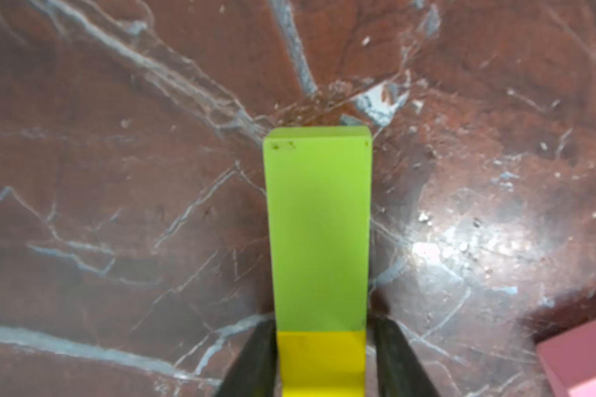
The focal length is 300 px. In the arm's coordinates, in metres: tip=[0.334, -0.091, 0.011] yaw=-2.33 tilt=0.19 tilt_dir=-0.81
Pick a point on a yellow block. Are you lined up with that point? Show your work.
Yellow block: at (321, 378)
Where the gripper would land: (327, 336)
Offset right in the picture ≈ -0.001 m
Offset up in the picture ≈ -0.003 m
Picture right, in the arm's axes = (cos(yaw), sin(yaw)) = (cos(-2.33), sin(-2.33)) = (-0.688, -0.725)
Picture up, in the arm's axes = (-sin(yaw), cos(yaw)) = (0.725, -0.688)
Move = offset right · picture right + offset up · picture up = -0.001 · (-0.688, -0.725) + (-0.003) · (0.725, -0.688) = (-0.001, 0.003) m
New position = tip + move = (0.334, -0.091) + (-0.001, 0.003) = (0.333, -0.088) m
Length of the move = √((-0.001)² + 0.003²) = 0.003 m
Lined up (within 0.02 m)? 0.003 < 0.02, so yes
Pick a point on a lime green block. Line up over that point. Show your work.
Lime green block: at (318, 227)
Where the gripper would land: (327, 336)
Offset right in the picture ≈ -0.002 m
Offset up in the picture ≈ 0.041 m
Picture right, in the arm's axes = (cos(yaw), sin(yaw)) = (cos(-2.33), sin(-2.33)) = (-0.688, -0.725)
Picture up, in the arm's axes = (-sin(yaw), cos(yaw)) = (0.725, -0.688)
Move = offset right · picture right + offset up · picture up = -0.002 · (-0.688, -0.725) + 0.041 · (0.725, -0.688) = (0.031, -0.027) m
New position = tip + move = (0.334, -0.091) + (0.031, -0.027) = (0.365, -0.118) m
Length of the move = √(0.031² + (-0.027)²) = 0.041 m
Lined up already (within 0.02 m)? 0.041 ≥ 0.02, so no
